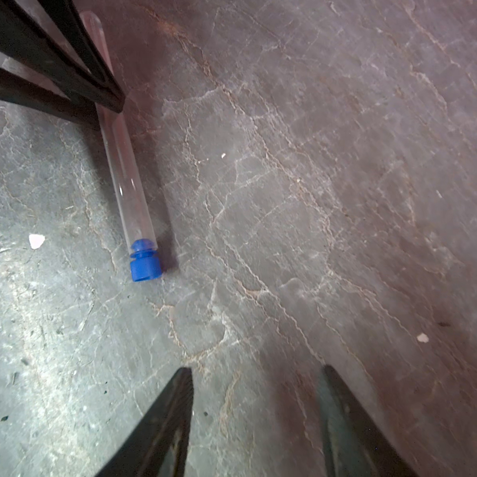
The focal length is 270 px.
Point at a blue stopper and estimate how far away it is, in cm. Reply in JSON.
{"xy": [146, 264], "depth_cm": 14.8}
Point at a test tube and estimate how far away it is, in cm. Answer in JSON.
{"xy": [130, 194], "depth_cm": 16.9}
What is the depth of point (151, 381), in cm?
14.6
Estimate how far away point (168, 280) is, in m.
0.160
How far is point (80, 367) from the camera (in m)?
0.143
